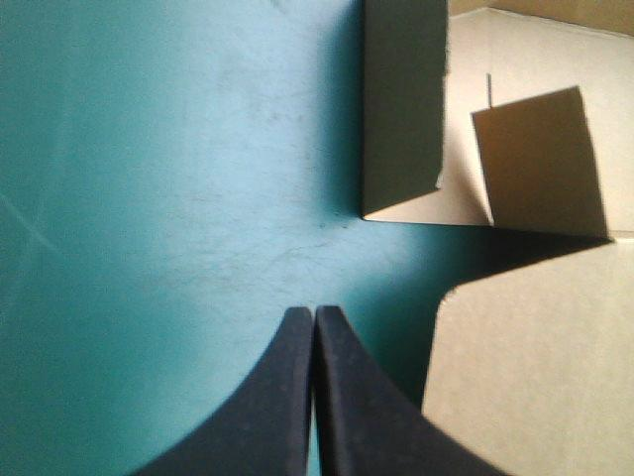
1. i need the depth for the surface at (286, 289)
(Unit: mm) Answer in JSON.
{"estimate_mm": 311}
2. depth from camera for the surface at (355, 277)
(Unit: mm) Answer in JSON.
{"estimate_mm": 327}
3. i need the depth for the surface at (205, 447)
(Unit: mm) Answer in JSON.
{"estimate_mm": 64}
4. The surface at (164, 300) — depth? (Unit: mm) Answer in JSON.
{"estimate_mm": 289}
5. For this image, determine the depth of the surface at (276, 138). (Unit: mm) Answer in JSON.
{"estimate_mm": 324}
